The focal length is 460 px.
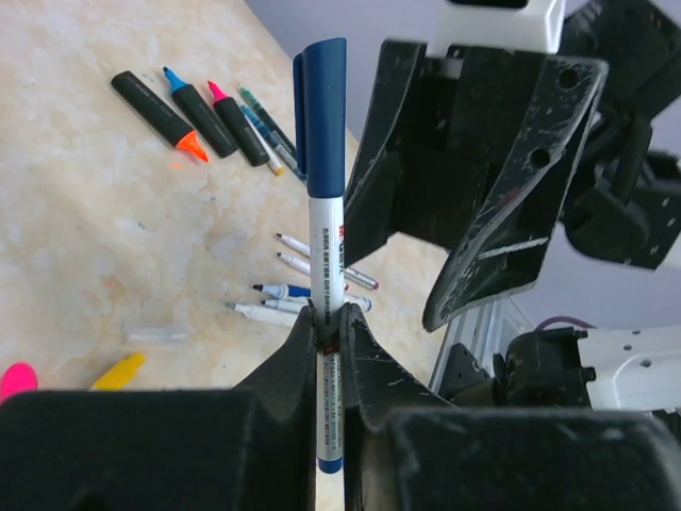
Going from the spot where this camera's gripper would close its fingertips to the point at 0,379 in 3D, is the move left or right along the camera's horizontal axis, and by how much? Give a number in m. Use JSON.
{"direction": "left", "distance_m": 0.165}

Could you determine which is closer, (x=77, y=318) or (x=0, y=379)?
(x=0, y=379)

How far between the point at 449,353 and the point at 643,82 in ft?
1.209

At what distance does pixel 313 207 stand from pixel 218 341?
0.240m

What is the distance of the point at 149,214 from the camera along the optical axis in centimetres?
35.0

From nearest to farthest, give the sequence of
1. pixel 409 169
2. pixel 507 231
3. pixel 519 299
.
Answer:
pixel 507 231 < pixel 409 169 < pixel 519 299

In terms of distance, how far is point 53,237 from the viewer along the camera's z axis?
0.291 m

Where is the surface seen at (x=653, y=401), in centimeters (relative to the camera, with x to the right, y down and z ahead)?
(25.6, 11.9, 37.5)

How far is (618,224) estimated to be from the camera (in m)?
0.276

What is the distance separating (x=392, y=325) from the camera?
0.505 metres

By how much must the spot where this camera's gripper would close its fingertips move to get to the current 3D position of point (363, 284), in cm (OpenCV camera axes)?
(2.7, 1.2, 34.6)

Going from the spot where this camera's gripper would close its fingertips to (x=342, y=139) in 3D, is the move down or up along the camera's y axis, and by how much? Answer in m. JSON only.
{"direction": "up", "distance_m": 0.051}

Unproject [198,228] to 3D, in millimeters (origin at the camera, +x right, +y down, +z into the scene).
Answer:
(-117, -22, 378)

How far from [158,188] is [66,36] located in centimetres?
15.2

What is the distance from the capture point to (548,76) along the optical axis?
0.184 meters

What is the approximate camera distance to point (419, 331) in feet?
1.763

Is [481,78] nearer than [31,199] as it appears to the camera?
Yes

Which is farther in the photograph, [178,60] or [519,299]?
[519,299]

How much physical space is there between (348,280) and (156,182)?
215 mm

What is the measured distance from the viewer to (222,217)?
1.321 ft

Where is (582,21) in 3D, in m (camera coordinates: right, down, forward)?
(0.132, -0.127, 0.250)

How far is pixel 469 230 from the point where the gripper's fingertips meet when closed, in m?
0.068

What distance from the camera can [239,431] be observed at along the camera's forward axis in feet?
0.111

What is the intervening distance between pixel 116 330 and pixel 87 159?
13.4 centimetres

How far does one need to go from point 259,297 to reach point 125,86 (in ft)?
0.688

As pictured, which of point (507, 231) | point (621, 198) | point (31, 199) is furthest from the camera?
point (31, 199)

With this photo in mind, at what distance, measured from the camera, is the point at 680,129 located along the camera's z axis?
1.812ft
